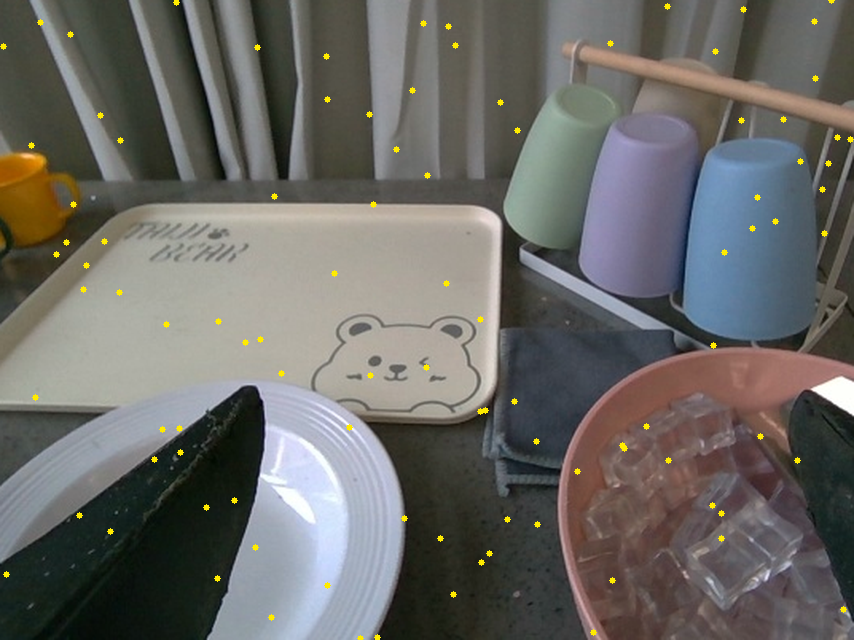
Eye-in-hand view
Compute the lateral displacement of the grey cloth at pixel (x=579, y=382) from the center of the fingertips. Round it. 0.06 meters right.
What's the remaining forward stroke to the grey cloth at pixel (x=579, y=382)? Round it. About 0.24 meters.
